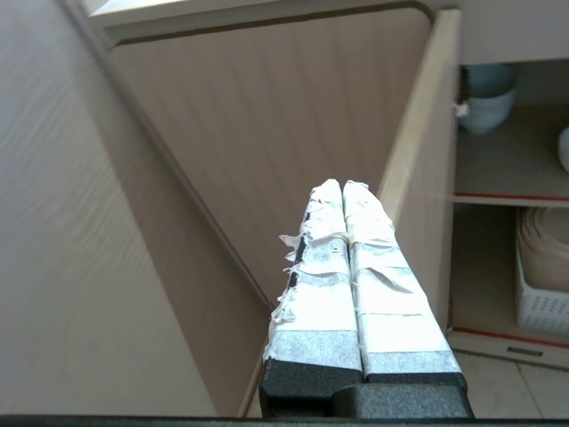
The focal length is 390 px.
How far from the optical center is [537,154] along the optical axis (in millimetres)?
688

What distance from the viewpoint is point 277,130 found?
0.519 m

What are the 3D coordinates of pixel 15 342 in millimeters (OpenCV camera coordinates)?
(-335, 161, 494)

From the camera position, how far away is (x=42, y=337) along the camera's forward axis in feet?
1.717

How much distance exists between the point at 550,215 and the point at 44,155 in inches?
33.41

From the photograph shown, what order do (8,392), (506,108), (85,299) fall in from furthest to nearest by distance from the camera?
(506,108) → (85,299) → (8,392)

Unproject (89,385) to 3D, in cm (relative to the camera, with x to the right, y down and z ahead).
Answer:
(-29.4, 26.0, 59.2)

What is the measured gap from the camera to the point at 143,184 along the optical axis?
667 millimetres

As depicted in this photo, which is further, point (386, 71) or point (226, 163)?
point (226, 163)

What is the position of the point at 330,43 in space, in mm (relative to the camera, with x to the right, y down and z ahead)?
(49, -178, 399)

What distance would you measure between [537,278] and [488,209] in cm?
40.0

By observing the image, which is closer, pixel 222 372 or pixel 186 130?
pixel 186 130

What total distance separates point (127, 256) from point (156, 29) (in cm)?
35.3

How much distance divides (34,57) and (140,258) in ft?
1.078

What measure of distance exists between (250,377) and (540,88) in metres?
0.982

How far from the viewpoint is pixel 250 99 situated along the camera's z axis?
0.496 metres

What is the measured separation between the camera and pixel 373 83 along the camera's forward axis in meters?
0.414

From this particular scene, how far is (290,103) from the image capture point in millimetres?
476

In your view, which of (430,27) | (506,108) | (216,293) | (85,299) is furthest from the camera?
(216,293)

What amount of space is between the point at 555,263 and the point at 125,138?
80.2 cm

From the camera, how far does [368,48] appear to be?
1.271 feet

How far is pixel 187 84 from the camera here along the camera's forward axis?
52.0 cm

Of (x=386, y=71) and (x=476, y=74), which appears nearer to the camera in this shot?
(x=386, y=71)
